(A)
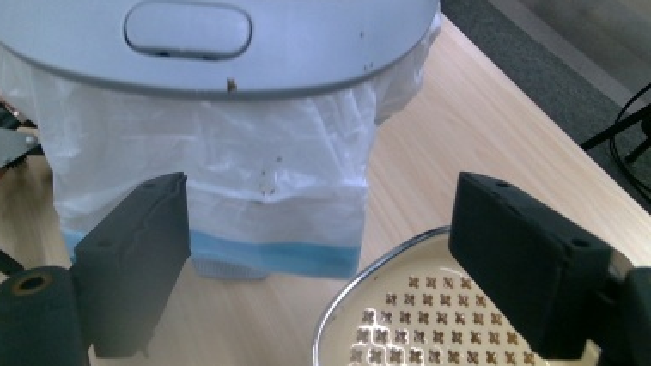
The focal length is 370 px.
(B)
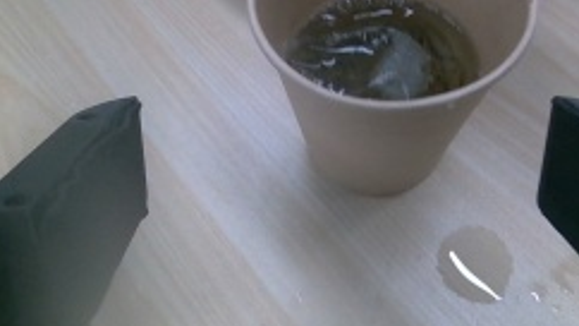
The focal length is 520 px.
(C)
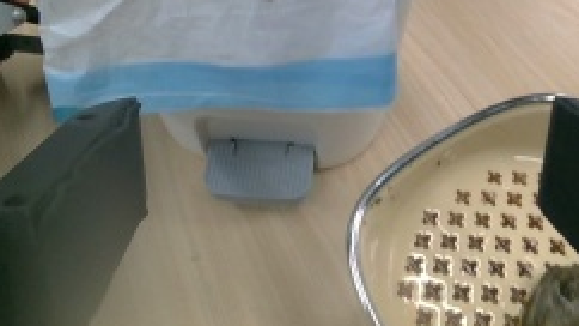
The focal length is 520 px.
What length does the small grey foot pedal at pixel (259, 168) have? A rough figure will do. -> 3 in
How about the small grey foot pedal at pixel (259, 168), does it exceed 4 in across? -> No
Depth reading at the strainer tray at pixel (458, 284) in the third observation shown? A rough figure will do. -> 8 in
